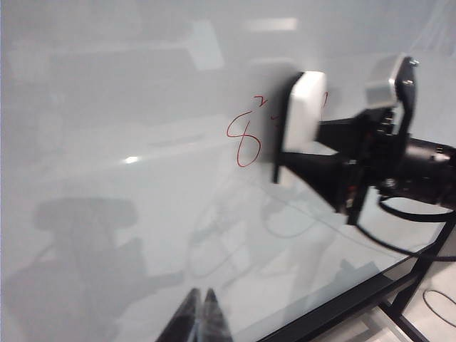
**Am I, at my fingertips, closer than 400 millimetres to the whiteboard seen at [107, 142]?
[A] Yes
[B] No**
A

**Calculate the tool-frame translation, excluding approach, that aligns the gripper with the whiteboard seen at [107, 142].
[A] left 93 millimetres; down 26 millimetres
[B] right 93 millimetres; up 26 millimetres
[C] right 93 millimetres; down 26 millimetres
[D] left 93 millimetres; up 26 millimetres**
A

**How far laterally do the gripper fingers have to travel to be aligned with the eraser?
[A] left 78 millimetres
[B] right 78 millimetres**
B

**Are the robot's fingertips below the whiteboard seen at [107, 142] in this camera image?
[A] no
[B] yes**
B

